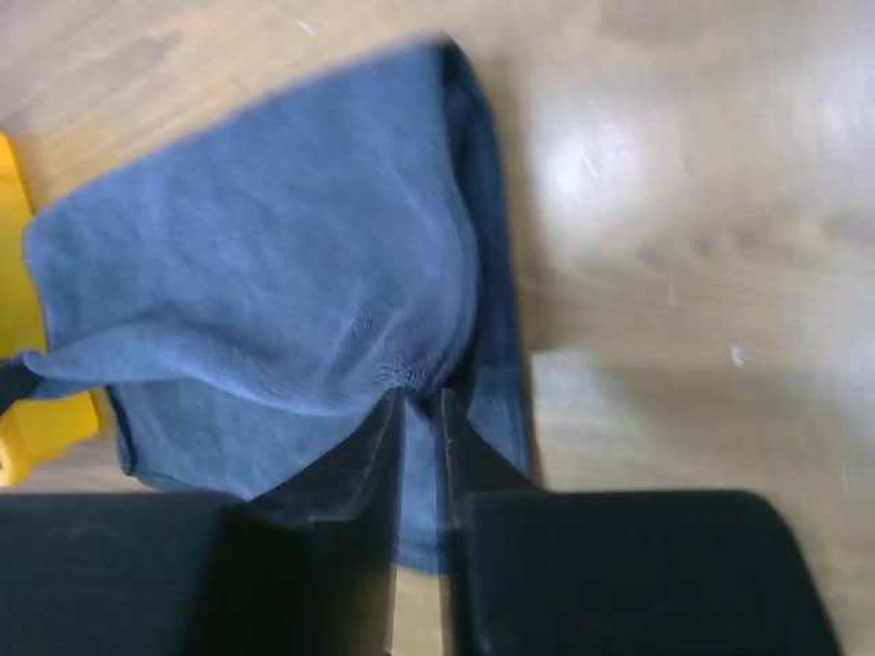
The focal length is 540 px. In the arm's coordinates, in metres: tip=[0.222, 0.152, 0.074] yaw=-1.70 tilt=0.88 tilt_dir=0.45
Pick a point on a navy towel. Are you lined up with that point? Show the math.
Navy towel: pixel (302, 260)
Spot straight below the gripper: (499, 366)
Offset right in the picture ≈ -0.086 m
Offset up in the picture ≈ 0.036 m
Picture right, in the arm's axes = (cos(yaw), sin(yaw)) = (cos(-1.70), sin(-1.70)) = (-0.129, -0.992)
Picture up, in the arm's axes = (-sin(yaw), cos(yaw)) = (0.992, -0.129)
Move = offset right · picture right + offset up · picture up = -0.086 · (-0.129, -0.992) + 0.036 · (0.992, -0.129) = (0.047, 0.081) m
New position = tip + move = (0.222, 0.152) + (0.047, 0.081) = (0.269, 0.233) m
Distance to move = √(0.047² + 0.081²) = 0.094 m
Lined up (within 0.02 m)? 0.094 ≥ 0.02, so no
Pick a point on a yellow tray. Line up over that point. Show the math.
Yellow tray: pixel (37, 429)
Spot straight below the gripper: (499, 366)
Offset right in the picture ≈ -0.312 m
Offset up in the picture ≈ -0.074 m
Picture right, in the arm's axes = (cos(yaw), sin(yaw)) = (cos(-1.70), sin(-1.70)) = (-0.129, -0.992)
Picture up, in the arm's axes = (-sin(yaw), cos(yaw)) = (0.992, -0.129)
Move = offset right · picture right + offset up · picture up = -0.312 · (-0.129, -0.992) + (-0.074) · (0.992, -0.129) = (-0.033, 0.319) m
New position = tip + move = (0.222, 0.152) + (-0.033, 0.319) = (0.189, 0.471) m
Distance to move = √((-0.033)² + 0.319²) = 0.321 m
Lined up to begin with (within 0.02 m)? 0.321 ≥ 0.02, so no
